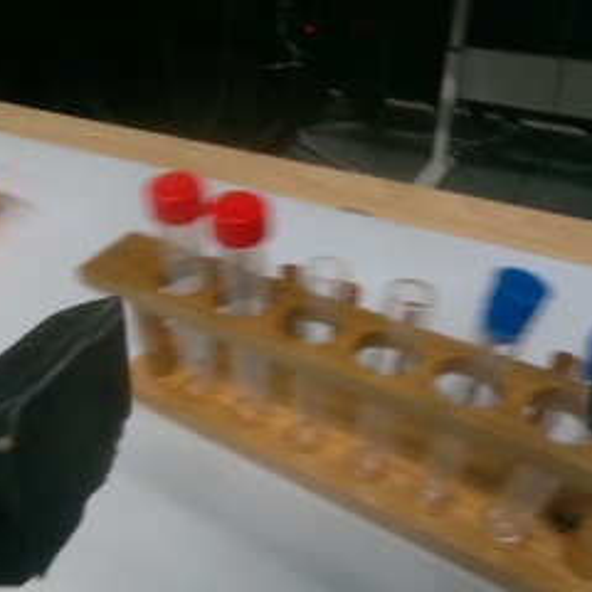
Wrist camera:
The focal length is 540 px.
**Question:** in this photo, which way does the red cap at pixel [238, 213] have to slide to end up at the wooden rack at pixel [573, 556]: right or left?
**Answer:** right

**Question:** width of the red cap at pixel [238, 213] less than 0.03 m?
**Answer:** yes

**Question:** In the image, to move the wooden rack at pixel [573, 556] to the red cap at pixel [238, 213], is the direction down or up?
**Answer:** up

